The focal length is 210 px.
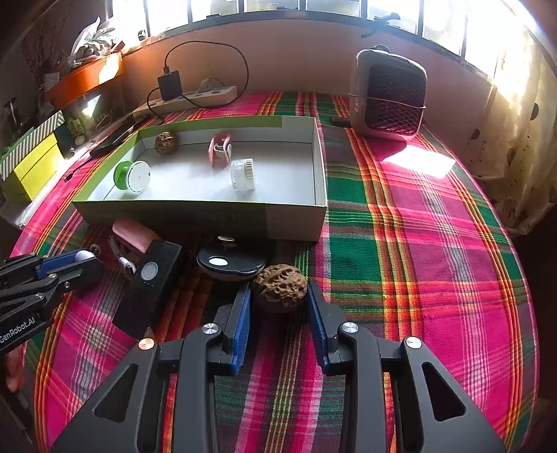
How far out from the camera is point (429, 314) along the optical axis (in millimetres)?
112

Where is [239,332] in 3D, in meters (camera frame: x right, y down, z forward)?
(-0.015, 0.039, 0.077)

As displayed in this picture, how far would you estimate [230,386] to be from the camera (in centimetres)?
9.3

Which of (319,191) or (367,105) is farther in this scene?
(367,105)

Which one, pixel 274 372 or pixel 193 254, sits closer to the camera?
pixel 274 372

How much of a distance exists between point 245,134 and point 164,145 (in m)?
0.10

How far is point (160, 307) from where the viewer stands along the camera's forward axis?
107 millimetres

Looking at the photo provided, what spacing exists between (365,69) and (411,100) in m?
0.08

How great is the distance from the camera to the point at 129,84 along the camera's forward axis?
411 millimetres

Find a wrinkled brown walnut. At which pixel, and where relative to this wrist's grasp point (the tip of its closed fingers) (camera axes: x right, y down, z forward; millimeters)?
[280, 288], offset (1, -9, -21)

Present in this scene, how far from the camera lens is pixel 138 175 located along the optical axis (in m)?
0.18

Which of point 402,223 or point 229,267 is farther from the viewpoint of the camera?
point 402,223

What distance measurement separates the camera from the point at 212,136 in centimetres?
24.0

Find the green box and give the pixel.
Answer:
(195, 211)

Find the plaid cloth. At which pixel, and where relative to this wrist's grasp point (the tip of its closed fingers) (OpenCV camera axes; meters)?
[418,265], offset (0.107, -0.012, 0.008)

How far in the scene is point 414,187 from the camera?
0.20 meters

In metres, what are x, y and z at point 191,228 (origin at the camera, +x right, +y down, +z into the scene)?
(-0.064, -0.004, 0.152)

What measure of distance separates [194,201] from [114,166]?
175 millimetres

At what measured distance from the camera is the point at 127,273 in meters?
0.12

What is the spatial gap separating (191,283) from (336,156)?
0.655 feet
